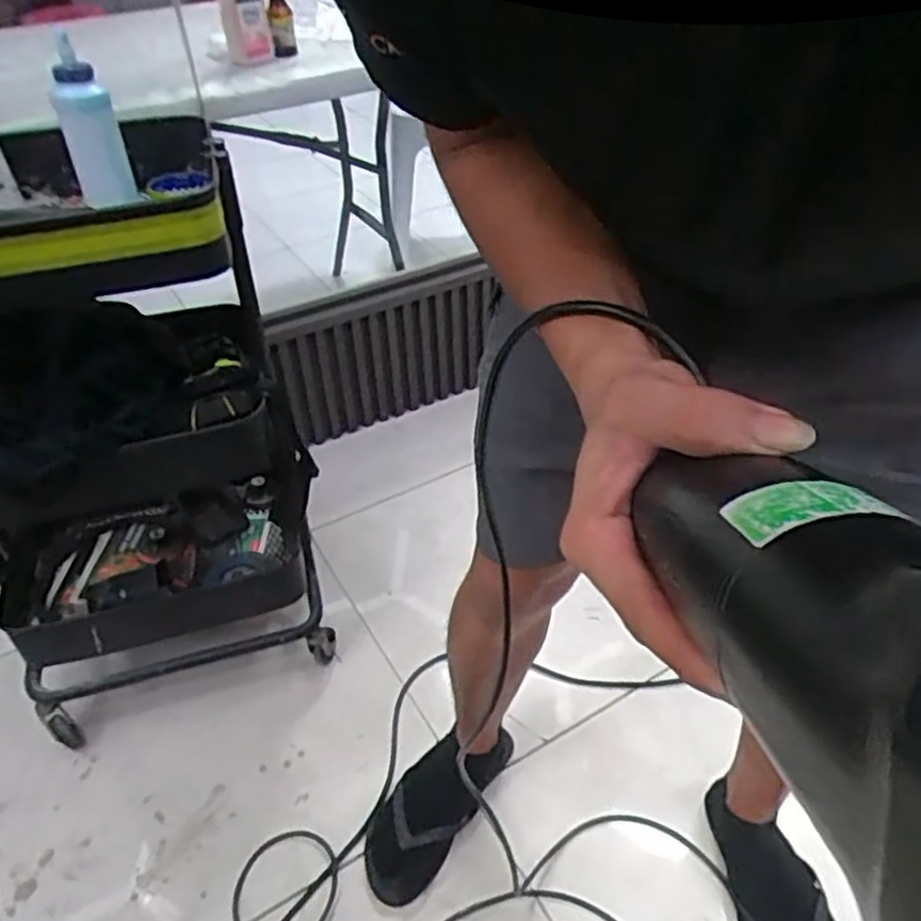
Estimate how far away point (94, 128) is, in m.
0.783
